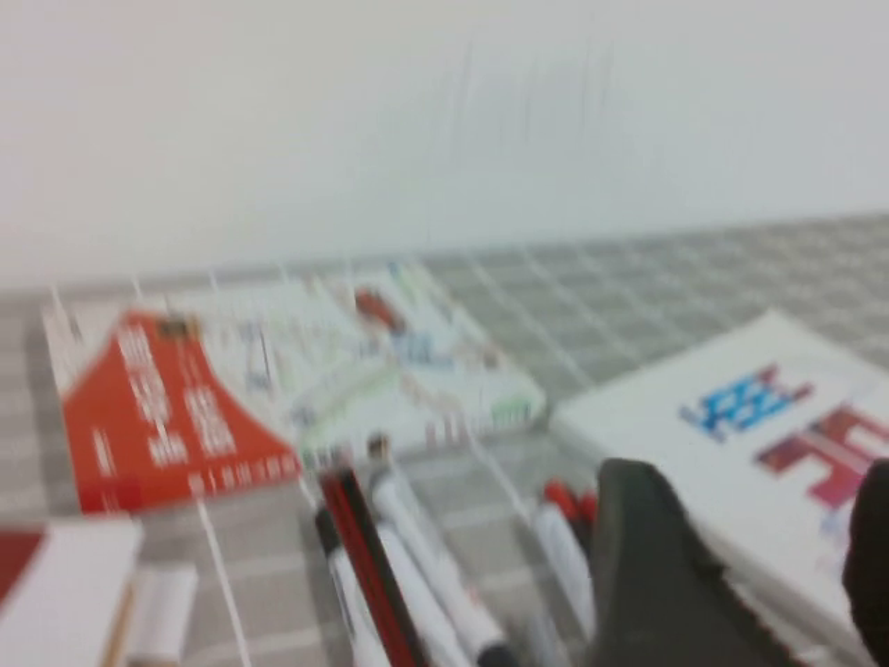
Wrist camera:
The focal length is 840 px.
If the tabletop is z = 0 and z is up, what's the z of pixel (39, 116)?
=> approx. 4.4in
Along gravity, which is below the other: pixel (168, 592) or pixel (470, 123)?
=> pixel (168, 592)
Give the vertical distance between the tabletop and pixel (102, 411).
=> approx. 0.6in
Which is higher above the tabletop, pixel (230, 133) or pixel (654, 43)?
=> pixel (654, 43)
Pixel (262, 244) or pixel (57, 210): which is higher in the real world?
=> pixel (57, 210)
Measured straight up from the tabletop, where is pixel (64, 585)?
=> approx. 0.7in
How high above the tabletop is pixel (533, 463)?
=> approx. 0.0in
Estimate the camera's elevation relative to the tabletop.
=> approx. 10.7in
